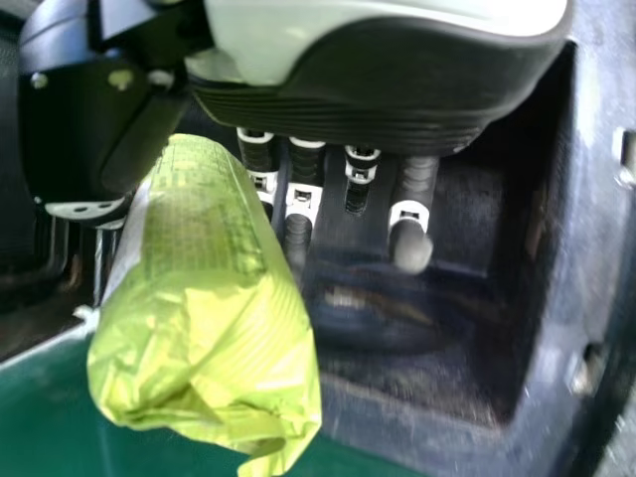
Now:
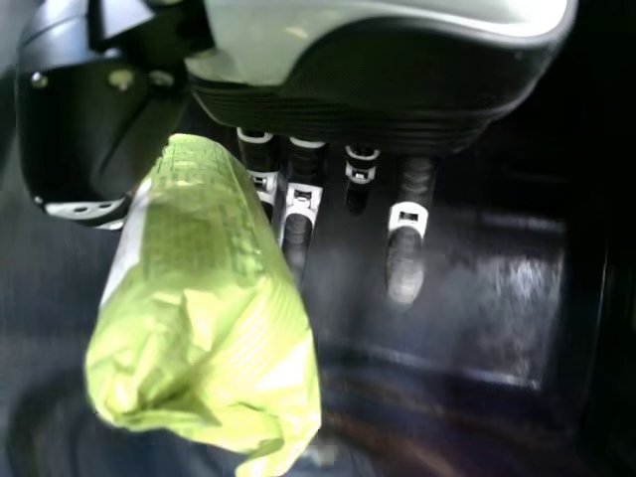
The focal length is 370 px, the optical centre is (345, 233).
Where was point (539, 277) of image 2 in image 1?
[487, 207]
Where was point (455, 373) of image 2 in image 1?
[431, 265]
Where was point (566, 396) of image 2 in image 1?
[501, 282]
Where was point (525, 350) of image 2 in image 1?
[477, 252]
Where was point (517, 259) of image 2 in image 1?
[472, 195]
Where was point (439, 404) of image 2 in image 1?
[422, 284]
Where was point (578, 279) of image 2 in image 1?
[511, 210]
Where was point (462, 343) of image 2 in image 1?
[437, 246]
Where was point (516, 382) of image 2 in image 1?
[471, 272]
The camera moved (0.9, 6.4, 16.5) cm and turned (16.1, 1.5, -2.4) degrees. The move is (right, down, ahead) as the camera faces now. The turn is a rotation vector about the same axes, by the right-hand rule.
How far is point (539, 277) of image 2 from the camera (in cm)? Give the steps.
Same point in image 1: (487, 207)
Lens distortion: too large to triangulate
Estimated depth ≈ 26.9 cm
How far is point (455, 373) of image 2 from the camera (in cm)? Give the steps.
Same point in image 1: (431, 265)
Lens distortion: too large to triangulate
Estimated depth ≈ 27.9 cm
